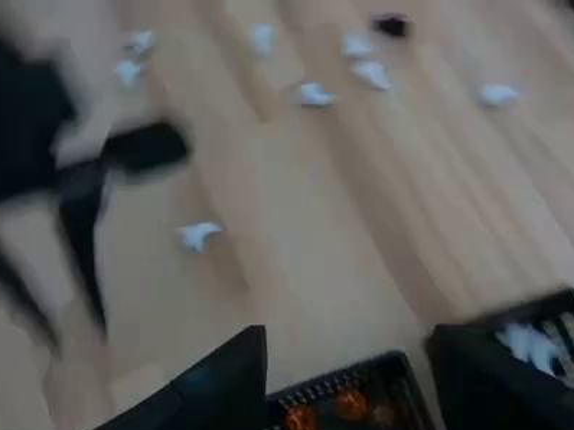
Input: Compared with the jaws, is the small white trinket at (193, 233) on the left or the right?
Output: Left, I think.
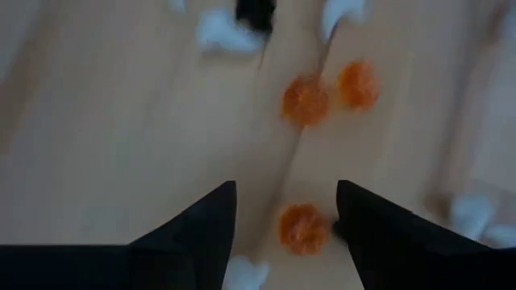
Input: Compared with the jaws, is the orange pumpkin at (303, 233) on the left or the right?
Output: Right, I think.
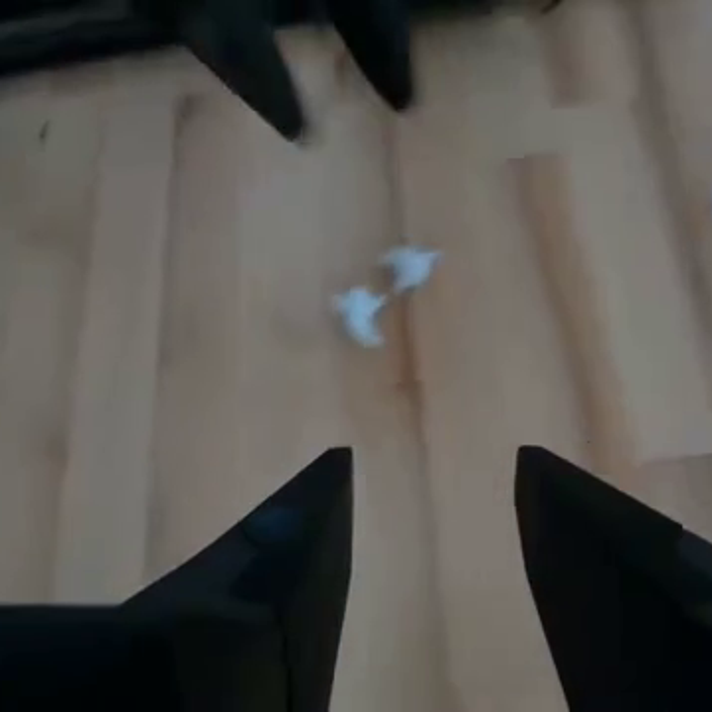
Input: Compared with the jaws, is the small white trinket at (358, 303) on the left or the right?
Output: Left, I think.
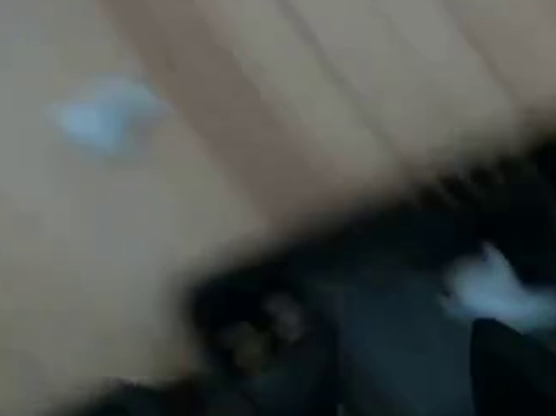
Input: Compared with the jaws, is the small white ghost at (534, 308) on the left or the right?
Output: Right, I think.
